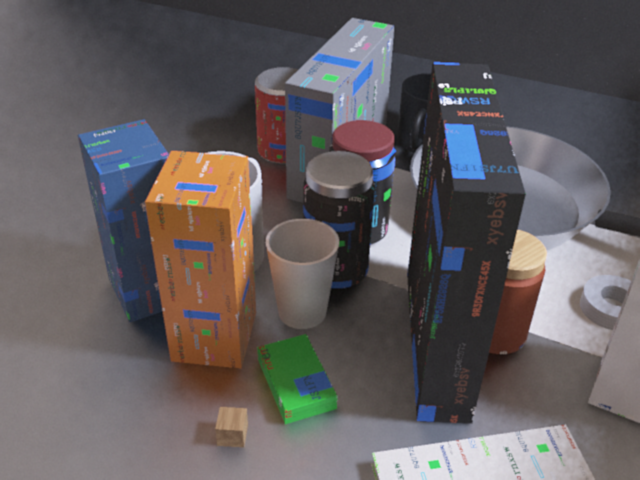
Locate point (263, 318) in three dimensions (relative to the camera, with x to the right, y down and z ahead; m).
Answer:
(-0.059, 0.082, 0.774)

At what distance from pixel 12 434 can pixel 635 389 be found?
553mm

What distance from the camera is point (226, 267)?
2.096 ft

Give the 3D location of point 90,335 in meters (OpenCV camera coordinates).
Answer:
(-0.232, 0.097, 0.751)

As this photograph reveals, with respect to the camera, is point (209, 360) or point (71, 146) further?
point (71, 146)

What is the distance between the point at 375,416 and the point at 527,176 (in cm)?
44.8

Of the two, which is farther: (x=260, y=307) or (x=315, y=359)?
(x=260, y=307)

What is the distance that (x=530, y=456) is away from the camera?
0.628 m

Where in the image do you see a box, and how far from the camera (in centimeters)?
[296,378], 68.6 centimeters

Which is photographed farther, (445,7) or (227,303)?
(445,7)

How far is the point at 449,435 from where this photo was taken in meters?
0.663

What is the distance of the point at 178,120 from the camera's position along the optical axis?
1089mm

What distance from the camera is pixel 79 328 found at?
75.9 centimetres

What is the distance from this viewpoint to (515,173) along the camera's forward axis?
1.737 feet

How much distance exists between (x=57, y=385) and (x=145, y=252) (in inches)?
5.87

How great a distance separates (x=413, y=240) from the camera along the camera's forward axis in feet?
2.533

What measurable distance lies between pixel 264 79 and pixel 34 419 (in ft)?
1.651

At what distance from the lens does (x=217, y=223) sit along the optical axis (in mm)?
609
